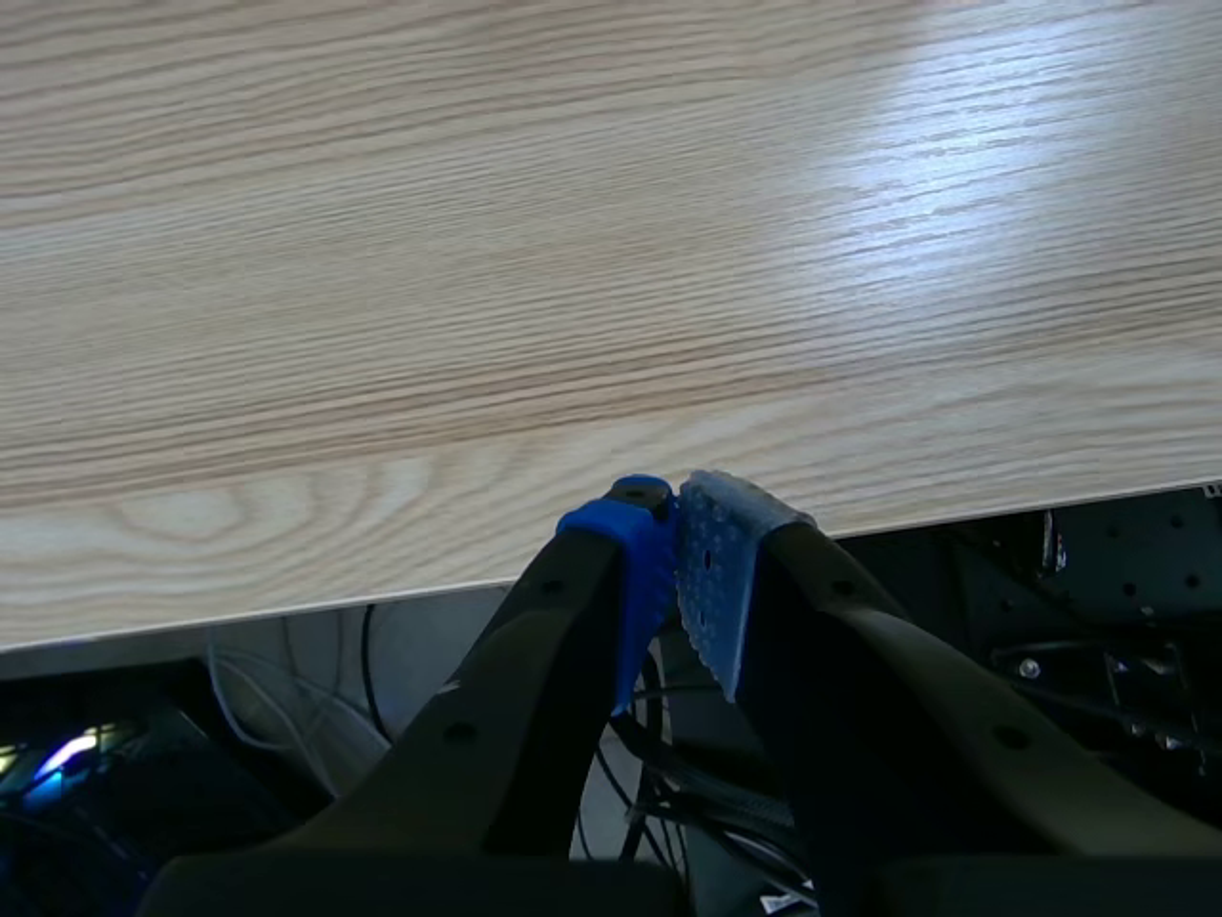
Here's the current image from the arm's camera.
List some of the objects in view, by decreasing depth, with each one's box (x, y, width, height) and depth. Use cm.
- black cable: [611, 714, 183, 115], 38.6 cm
- black cable: [661, 791, 145, 84], 36.0 cm
- black cable: [651, 806, 168, 105], 35.7 cm

